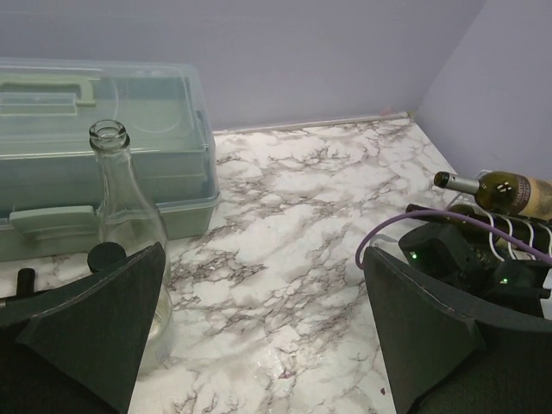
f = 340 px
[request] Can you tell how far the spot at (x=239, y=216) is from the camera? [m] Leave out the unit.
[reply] 0.626
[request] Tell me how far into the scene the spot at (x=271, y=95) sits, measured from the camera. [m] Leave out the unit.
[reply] 0.726
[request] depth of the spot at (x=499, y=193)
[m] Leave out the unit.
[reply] 0.570
